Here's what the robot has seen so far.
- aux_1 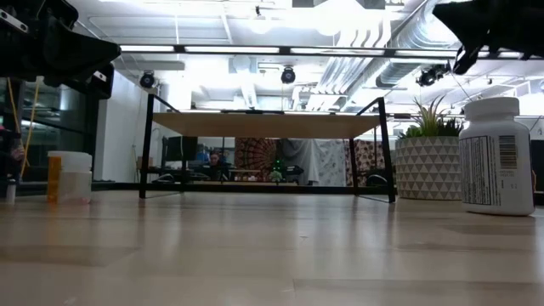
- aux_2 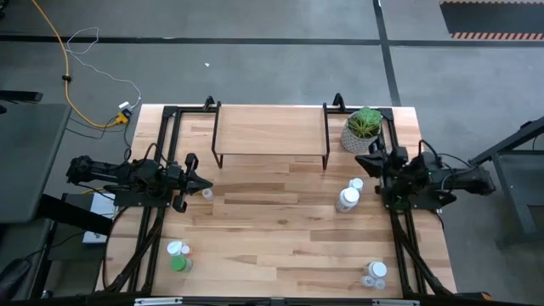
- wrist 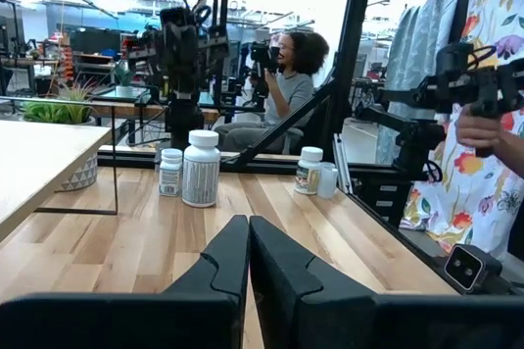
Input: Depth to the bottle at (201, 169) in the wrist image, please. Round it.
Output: The z-distance from the camera to the bottle at (201, 169) in the wrist image is 57 cm.
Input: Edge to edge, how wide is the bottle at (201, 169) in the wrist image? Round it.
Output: The bottle at (201, 169) in the wrist image has a width of 6 cm.
